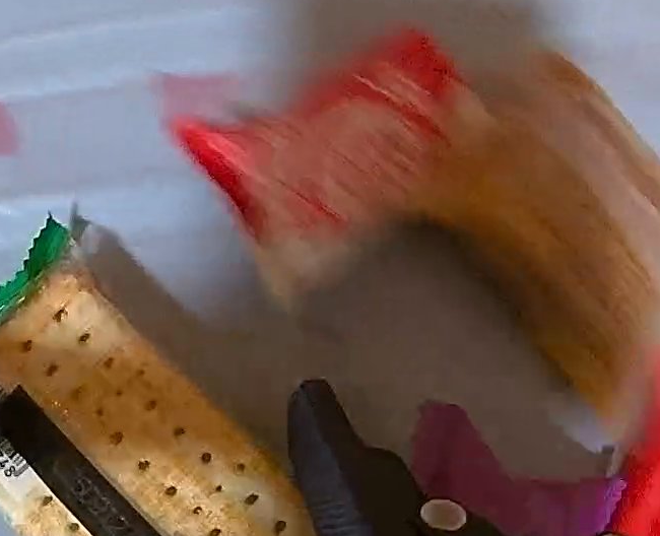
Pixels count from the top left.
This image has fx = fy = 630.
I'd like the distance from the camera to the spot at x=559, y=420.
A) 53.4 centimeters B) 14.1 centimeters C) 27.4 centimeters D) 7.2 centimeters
B)
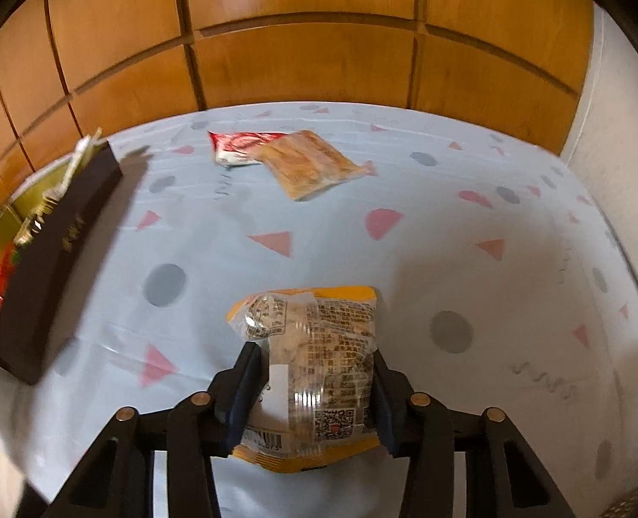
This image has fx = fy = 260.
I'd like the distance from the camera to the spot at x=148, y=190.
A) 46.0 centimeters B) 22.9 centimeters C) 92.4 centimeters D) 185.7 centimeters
B)
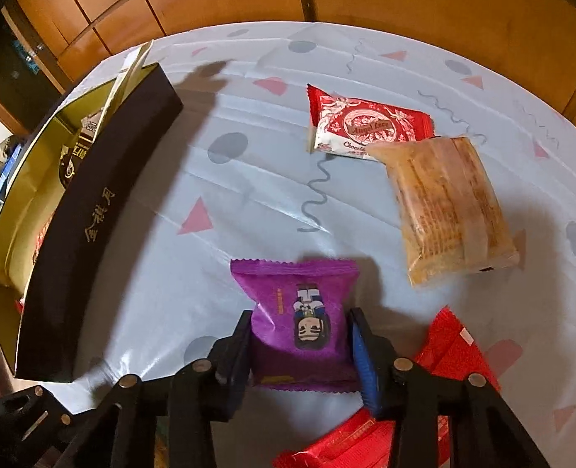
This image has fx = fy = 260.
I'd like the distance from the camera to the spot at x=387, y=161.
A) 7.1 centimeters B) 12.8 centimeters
B)
